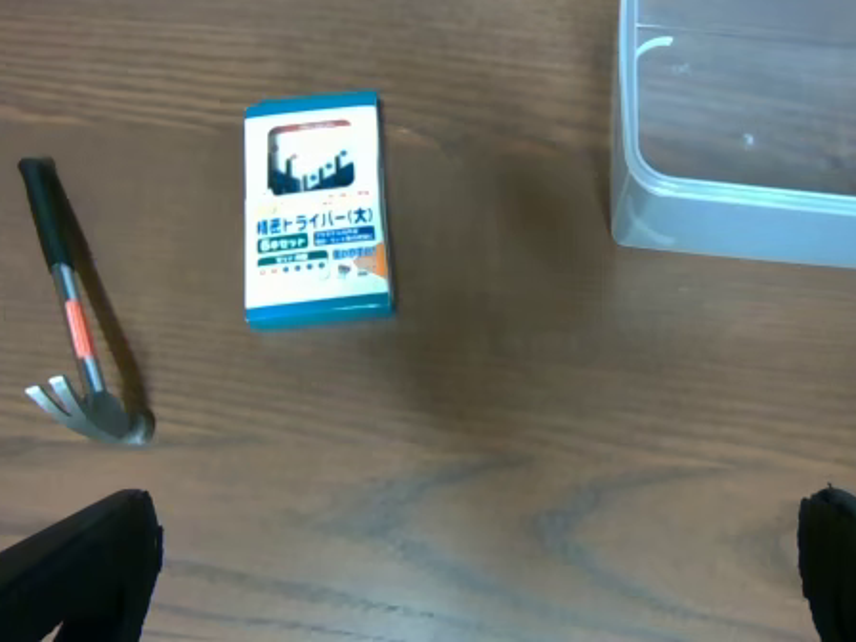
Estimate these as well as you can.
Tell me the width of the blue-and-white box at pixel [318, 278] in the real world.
7.6cm.
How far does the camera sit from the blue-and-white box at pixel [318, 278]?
33.0cm.
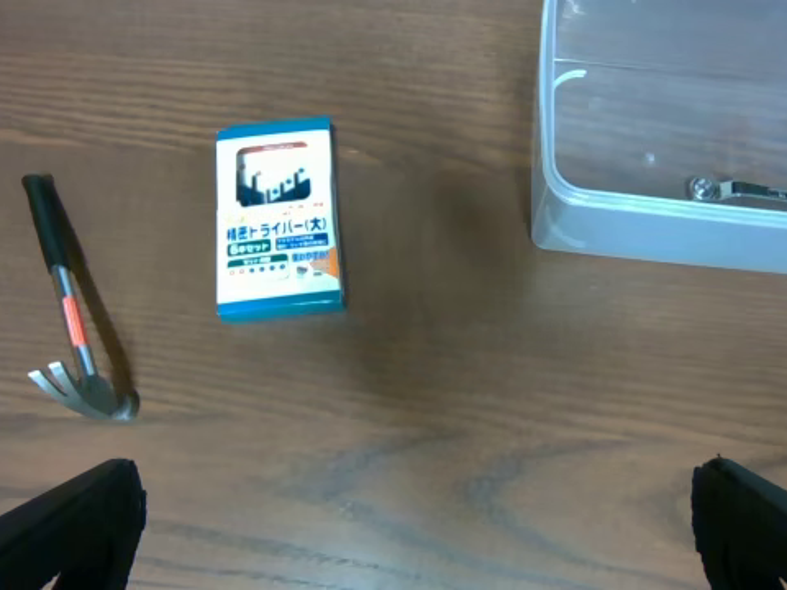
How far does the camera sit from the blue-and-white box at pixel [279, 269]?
33.1cm.
